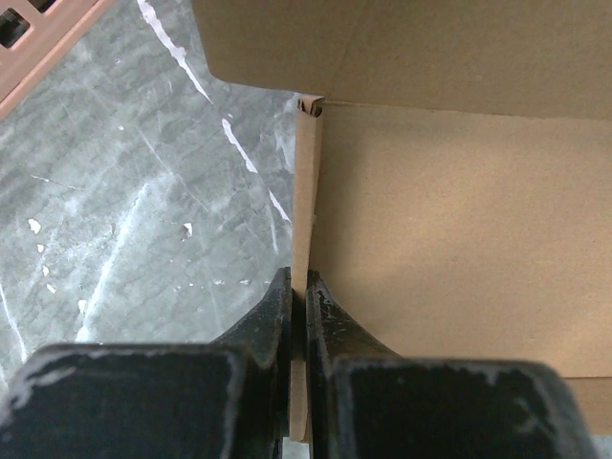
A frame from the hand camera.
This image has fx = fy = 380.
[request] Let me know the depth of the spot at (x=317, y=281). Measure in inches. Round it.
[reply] 5
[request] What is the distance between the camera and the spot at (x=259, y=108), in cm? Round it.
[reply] 18
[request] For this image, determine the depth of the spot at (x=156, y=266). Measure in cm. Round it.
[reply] 18
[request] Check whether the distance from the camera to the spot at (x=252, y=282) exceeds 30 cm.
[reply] Nope.
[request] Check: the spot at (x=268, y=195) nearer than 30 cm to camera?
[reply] Yep.
